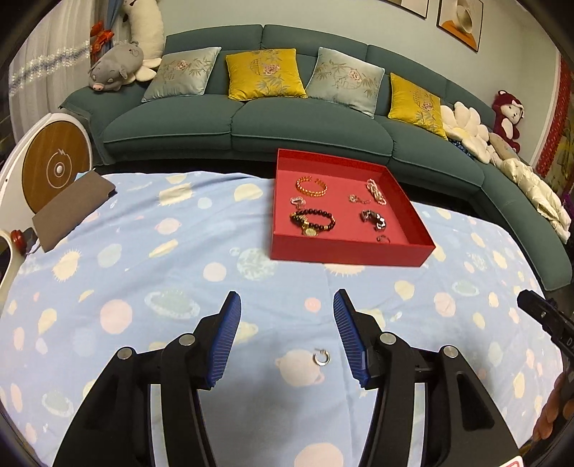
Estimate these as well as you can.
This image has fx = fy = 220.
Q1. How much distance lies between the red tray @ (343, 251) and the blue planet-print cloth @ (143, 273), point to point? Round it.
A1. 26 cm

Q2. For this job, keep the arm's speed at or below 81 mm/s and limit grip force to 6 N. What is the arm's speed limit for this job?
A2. 81 mm/s

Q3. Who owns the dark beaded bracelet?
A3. The photo can't show who owns it.

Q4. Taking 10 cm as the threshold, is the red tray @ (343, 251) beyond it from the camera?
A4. yes

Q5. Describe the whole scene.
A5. A table covered with a pale blue patterned cloth stands in front of a long dark green sofa with yellow and grey cushions and some soft toys. On the table, a red tray holds bracelets and other small items, and a small ring-like object lies outside it. Black gripper fingers reach in from the bottom of the view.

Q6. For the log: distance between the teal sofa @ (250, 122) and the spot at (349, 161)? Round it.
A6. 55 cm

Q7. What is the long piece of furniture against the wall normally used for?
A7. Sitting or lounging on

